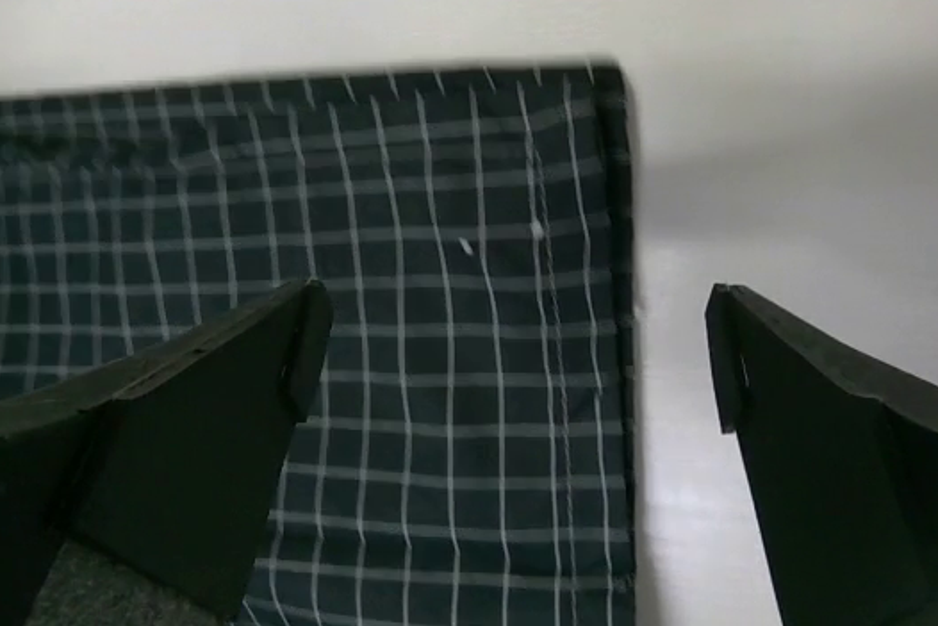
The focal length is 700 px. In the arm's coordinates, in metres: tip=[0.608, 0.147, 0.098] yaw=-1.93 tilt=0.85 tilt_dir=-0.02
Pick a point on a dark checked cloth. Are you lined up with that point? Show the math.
Dark checked cloth: at (452, 505)
Spot straight below the gripper: (602, 256)
Error right in the image ≈ -0.051 m
Error up in the image ≈ -0.086 m
Image right, in the arm's axes = (cos(yaw), sin(yaw)) = (cos(-1.93), sin(-1.93)) = (-0.352, -0.936)
Image up, in the arm's axes = (-sin(yaw), cos(yaw)) = (0.936, -0.352)
Move = error right × image right + error up × image up = -0.051 × (-0.352, -0.936) + (-0.086) × (0.936, -0.352) = (-0.063, 0.078) m
Target = tip + move = (0.608, 0.147) + (-0.063, 0.078) = (0.545, 0.225) m
Distance to move = √((-0.063)² + 0.078²) = 0.100 m
Lined up (within 0.02 m)? 0.100 ≥ 0.02, so no
